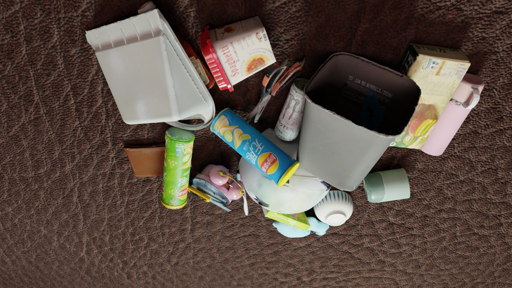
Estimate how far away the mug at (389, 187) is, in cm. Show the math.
Edge pixels: (364, 189), (409, 182)
Actual size parallel to the image plane ≈ 12.3 cm
Size in pixels = sqrt((409 - 364)^2 + (189 - 182)^2) = 46 px
Focal length ≈ 370 px
Depth = focal length * actual size / size in pixels = 370 * 12.3 / 46 = 98.9 cm
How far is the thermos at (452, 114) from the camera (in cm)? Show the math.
Edge pixels: (478, 76), (431, 155)
Actual size parallel to the image plane ≈ 20.7 cm
Size in pixels = sqrt((478 - 431)^2 + (155 - 76)^2) = 92 px
Depth = focal length * actual size / size in pixels = 370 * 20.7 / 92 = 83.2 cm
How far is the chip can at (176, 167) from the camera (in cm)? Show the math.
Edge pixels: (180, 128), (170, 209)
Actual size parallel to the image plane ≈ 20.8 cm
Size in pixels = sqrt((180 - 170)^2 + (209 - 128)^2) = 82 px
Depth = focal length * actual size / size in pixels = 370 * 20.8 / 82 = 93.9 cm
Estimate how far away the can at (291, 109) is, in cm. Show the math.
Edge pixels: (305, 78), (283, 140)
Actual size parallel to the image plane ≈ 15.0 cm
Size in pixels = sqrt((305 - 283)^2 + (140 - 78)^2) = 66 px
Depth = focal length * actual size / size in pixels = 370 * 15.0 / 66 = 84.1 cm
